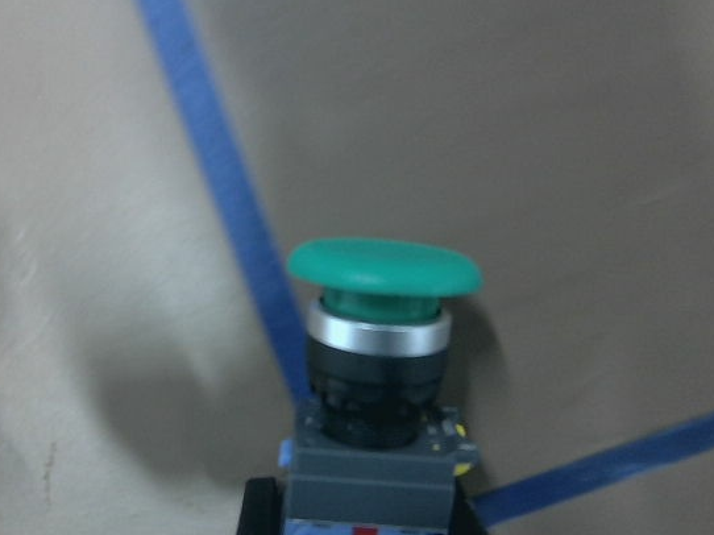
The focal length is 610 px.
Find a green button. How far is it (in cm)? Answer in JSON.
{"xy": [376, 280], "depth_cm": 11.9}
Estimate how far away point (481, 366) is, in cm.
15.6
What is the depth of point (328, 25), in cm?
14.0
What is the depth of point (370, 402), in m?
0.122
